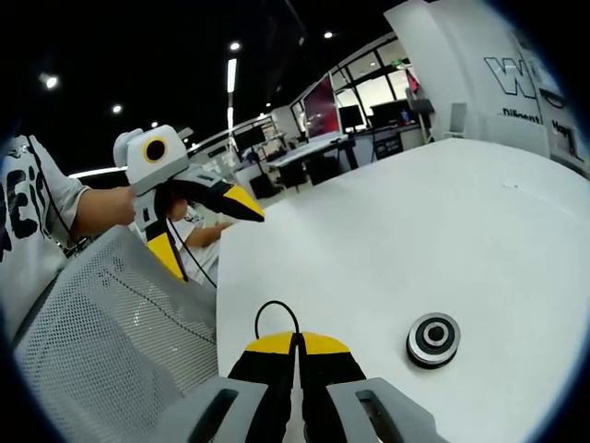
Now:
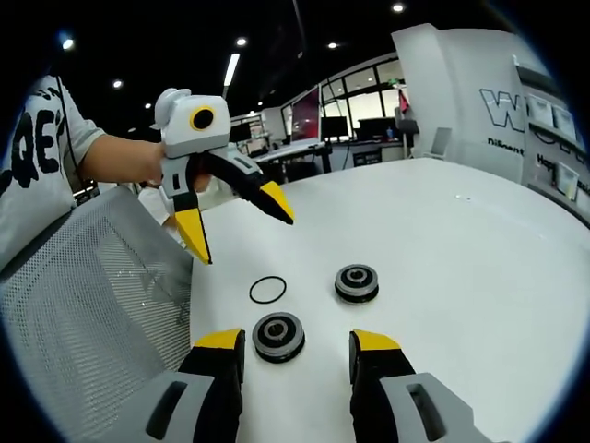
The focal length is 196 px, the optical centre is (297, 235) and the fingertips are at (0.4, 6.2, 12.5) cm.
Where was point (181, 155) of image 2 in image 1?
[147, 190]
